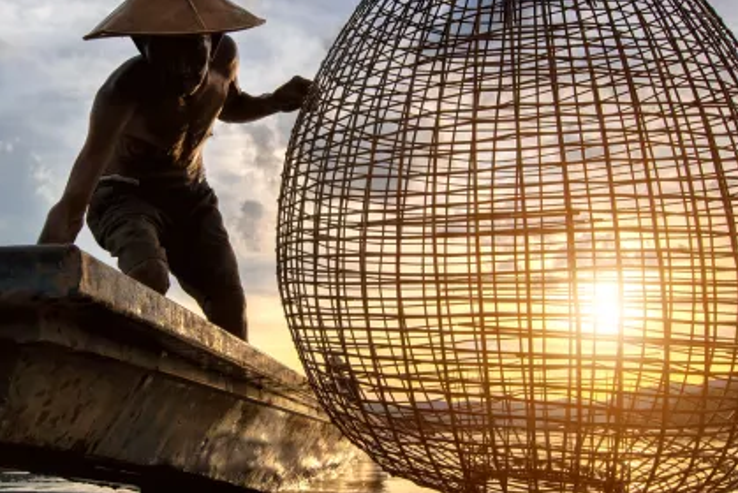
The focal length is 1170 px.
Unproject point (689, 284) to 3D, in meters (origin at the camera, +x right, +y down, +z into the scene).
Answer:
(0.88, 0.10, 3.18)

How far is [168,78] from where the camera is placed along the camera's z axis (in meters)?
4.36

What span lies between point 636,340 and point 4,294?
5.43ft

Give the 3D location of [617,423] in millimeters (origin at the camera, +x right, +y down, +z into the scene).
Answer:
(677, 483, 3169)

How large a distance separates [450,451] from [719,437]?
2.72 ft

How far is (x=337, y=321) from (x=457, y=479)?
24.5 inches

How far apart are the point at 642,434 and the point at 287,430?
2099 millimetres

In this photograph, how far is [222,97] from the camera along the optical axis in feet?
15.8

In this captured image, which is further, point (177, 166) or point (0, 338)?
point (177, 166)

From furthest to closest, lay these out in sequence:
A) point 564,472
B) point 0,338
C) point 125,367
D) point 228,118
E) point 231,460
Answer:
point 228,118 → point 231,460 → point 564,472 → point 125,367 → point 0,338

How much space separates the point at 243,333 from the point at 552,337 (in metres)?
2.43

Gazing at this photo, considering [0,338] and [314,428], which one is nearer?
[0,338]

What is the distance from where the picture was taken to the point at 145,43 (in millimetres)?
4282

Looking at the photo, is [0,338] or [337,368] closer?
[0,338]

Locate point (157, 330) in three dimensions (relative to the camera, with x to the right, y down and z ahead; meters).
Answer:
(-0.50, 0.20, 2.78)

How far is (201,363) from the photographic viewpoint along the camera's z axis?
3.44 metres

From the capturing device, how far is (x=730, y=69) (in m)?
3.50

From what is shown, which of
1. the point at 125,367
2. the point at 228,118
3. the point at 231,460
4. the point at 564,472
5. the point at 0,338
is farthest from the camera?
the point at 228,118

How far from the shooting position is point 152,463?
3391 mm

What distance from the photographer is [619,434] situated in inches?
128

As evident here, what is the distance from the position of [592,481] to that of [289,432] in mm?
1865

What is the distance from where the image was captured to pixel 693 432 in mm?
3393

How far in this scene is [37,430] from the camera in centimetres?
266
